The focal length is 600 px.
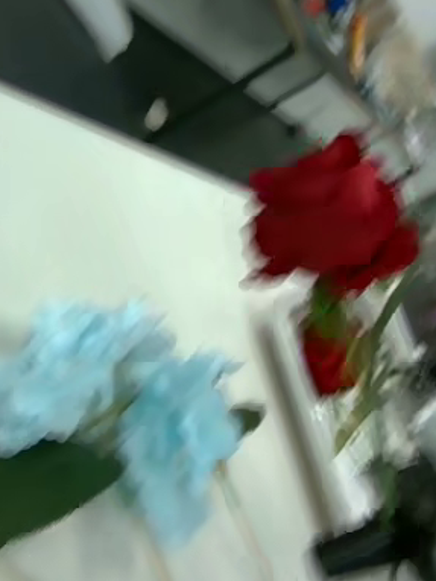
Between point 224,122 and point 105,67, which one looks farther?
point 224,122

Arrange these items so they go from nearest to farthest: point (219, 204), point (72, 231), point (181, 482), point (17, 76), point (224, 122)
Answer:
point (181, 482)
point (72, 231)
point (219, 204)
point (17, 76)
point (224, 122)

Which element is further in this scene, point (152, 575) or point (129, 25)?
point (129, 25)

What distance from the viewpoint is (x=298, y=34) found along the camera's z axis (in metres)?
1.822

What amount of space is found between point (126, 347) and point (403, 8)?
2880 mm

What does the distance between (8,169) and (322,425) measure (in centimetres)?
45.9

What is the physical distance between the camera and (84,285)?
507mm

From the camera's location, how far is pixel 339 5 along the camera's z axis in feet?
7.296

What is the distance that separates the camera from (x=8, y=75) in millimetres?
1690

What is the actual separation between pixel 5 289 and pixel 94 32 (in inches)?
78.56

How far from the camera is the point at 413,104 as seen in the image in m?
2.969

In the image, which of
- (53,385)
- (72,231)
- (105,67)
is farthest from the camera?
(105,67)

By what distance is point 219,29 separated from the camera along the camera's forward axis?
8.783 feet

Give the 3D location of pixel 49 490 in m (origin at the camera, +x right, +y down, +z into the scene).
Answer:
(-0.098, 0.116, 0.337)

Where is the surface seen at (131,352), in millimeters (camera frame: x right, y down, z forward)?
(-61, 43, 416)

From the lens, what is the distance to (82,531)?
0.406 m

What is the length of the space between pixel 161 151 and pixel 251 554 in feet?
6.059

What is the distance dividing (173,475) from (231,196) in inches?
19.58

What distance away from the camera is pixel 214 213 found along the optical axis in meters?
0.773

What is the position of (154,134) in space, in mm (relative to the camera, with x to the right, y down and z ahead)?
(-236, -573, 2213)

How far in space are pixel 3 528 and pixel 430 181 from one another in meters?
4.078

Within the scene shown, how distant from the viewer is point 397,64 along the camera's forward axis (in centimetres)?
283.8

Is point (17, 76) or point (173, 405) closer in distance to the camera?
point (173, 405)
